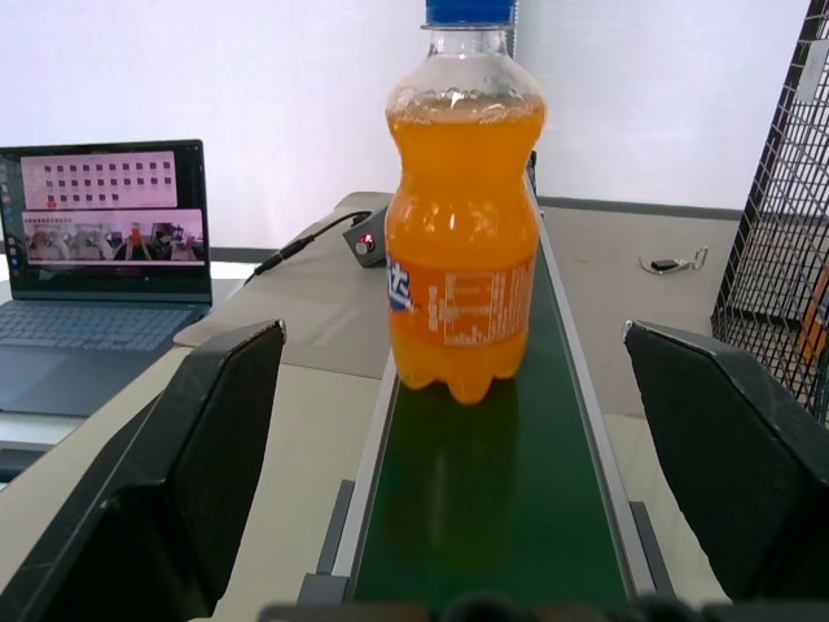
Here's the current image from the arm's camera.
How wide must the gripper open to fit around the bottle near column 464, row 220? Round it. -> Approximately 6 centimetres.
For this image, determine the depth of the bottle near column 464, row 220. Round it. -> Depth: 19 centimetres.
